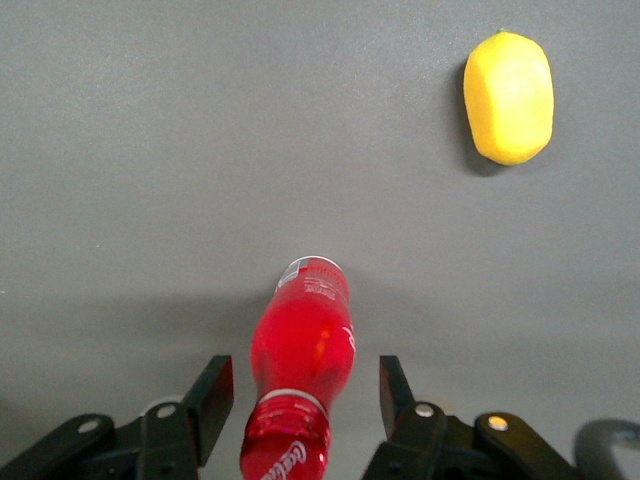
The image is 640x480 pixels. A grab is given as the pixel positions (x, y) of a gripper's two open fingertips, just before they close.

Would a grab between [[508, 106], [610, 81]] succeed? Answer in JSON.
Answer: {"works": false, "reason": "finger_hits_object"}

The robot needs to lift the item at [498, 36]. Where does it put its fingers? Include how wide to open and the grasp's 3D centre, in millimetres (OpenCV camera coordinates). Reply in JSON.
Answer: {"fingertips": [[437, 112], [559, 100]], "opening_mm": 86, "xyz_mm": [120, -93, 265]}

